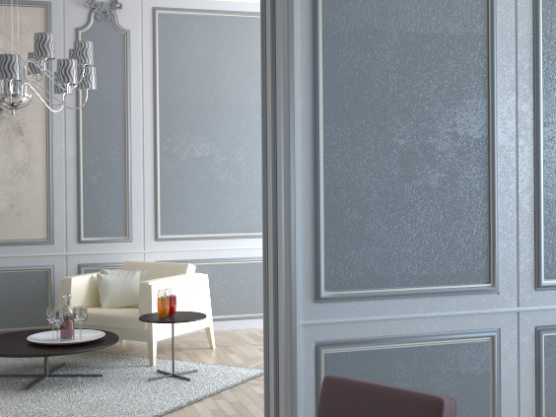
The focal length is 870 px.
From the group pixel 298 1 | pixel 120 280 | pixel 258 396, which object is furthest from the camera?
pixel 120 280

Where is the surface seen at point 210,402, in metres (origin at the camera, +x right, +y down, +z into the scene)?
(-0.37, 1.07, 4.86)

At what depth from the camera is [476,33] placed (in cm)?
364

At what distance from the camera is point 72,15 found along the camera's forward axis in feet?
22.0

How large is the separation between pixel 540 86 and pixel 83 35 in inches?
161

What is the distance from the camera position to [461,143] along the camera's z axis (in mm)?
3632

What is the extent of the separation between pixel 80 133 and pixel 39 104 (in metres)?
0.36

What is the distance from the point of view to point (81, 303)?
6213 millimetres

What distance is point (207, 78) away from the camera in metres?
7.02

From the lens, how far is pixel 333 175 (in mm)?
3484

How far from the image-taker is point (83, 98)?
6.76 meters

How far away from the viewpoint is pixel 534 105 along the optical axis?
3.72 m

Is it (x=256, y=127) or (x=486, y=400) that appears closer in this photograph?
(x=486, y=400)

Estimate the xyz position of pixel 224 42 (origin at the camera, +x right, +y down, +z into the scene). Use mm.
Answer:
(-433, -1338, 7045)

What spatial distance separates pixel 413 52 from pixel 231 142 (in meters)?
3.65

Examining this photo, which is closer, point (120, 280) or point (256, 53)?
point (120, 280)

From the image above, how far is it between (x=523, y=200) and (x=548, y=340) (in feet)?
2.04

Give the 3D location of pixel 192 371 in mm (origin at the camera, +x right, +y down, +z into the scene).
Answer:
(-534, 1021, 5554)

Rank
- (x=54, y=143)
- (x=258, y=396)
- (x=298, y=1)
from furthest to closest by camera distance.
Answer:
(x=54, y=143)
(x=258, y=396)
(x=298, y=1)

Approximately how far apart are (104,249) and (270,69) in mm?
3646

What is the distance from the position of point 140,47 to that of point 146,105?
0.46 m

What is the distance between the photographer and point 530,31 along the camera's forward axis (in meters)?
3.70

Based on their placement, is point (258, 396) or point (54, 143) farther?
point (54, 143)
